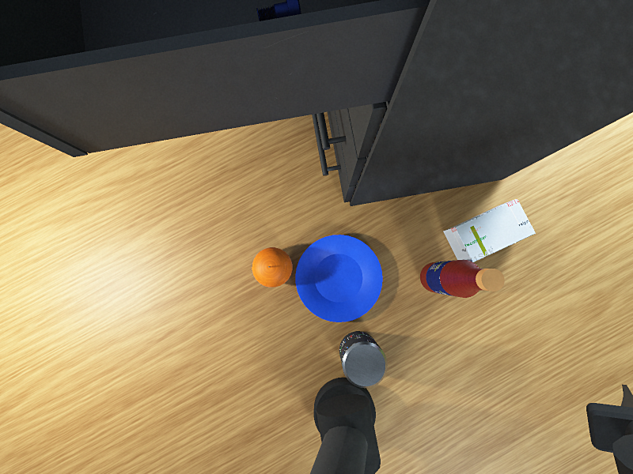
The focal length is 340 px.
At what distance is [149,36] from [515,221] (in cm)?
62.2

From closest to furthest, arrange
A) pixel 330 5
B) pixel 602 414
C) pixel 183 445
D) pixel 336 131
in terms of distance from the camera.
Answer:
pixel 330 5 → pixel 602 414 → pixel 336 131 → pixel 183 445

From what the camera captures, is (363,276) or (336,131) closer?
(336,131)

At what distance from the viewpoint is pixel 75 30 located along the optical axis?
0.286 metres

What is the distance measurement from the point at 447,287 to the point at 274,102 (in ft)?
1.344

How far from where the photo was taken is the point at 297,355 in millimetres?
667

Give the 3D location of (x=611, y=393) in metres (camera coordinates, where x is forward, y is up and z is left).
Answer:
(0.650, -0.298, -0.559)

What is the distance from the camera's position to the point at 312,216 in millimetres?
695

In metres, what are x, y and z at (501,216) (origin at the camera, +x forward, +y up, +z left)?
(0.626, 0.038, -0.338)

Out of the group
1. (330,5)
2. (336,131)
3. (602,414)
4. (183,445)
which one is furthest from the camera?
(183,445)

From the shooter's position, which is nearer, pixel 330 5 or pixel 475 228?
pixel 330 5

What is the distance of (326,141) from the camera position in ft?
1.617

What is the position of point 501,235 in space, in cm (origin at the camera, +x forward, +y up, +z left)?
(62.2, 0.4, -33.6)

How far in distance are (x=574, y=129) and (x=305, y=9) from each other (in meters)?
0.365

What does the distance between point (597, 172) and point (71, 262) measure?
3.549ft

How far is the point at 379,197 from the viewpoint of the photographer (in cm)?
65.8

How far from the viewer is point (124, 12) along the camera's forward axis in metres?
0.298

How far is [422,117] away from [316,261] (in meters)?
0.413

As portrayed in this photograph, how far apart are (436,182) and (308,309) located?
13.05 inches

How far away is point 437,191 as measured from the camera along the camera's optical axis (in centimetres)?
69.6

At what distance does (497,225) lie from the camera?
624 millimetres

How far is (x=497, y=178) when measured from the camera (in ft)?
2.191
